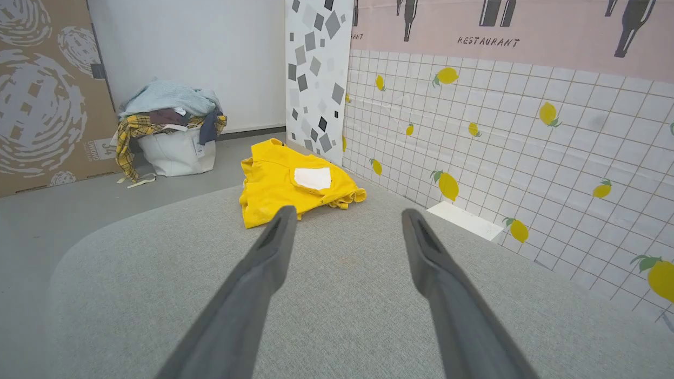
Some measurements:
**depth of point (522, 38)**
Along the camera's viewing axis, point (522, 38) is 68.1 centimeters out.

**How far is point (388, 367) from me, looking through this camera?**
Point (388, 367) is at a depth of 22.0 centimeters.

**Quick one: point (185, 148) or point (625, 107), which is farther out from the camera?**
Looking at point (625, 107) and point (185, 148), the one further back is point (185, 148).

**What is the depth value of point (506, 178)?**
The depth of point (506, 178) is 79.9 centimeters.

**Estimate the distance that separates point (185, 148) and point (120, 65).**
The distance of point (185, 148) from point (120, 65) is about 56.7 centimeters.

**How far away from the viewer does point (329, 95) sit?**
Point (329, 95) appears at a camera distance of 131.3 centimeters.

